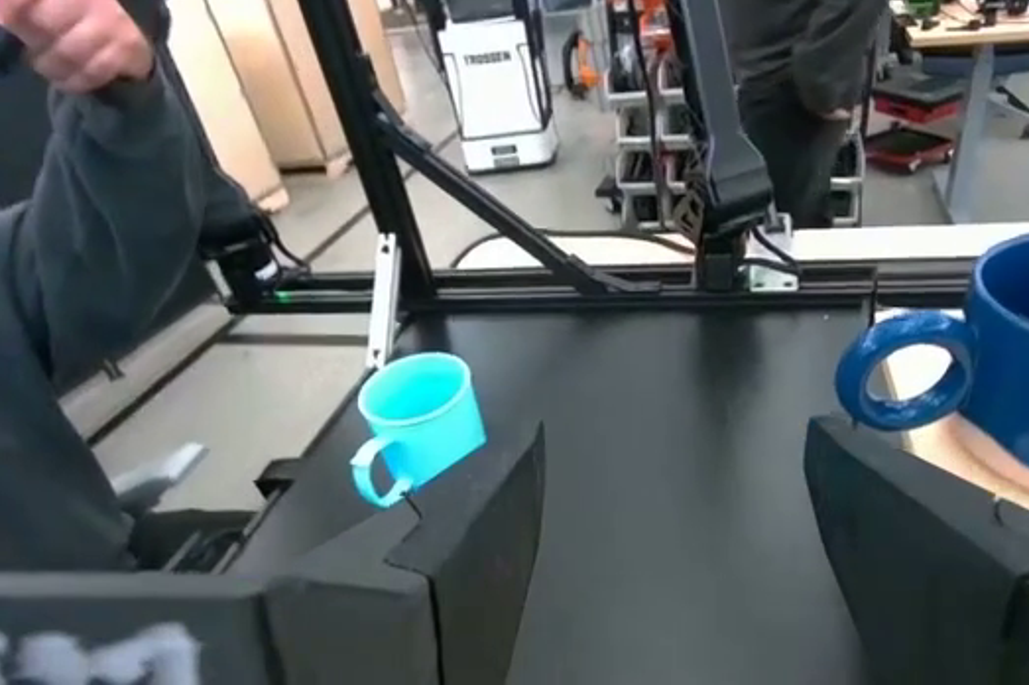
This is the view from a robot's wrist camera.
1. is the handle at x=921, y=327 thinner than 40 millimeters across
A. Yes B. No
B
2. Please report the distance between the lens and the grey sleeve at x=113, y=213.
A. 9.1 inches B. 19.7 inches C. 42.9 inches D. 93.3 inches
B
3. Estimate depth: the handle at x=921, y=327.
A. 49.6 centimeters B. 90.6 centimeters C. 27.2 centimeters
C
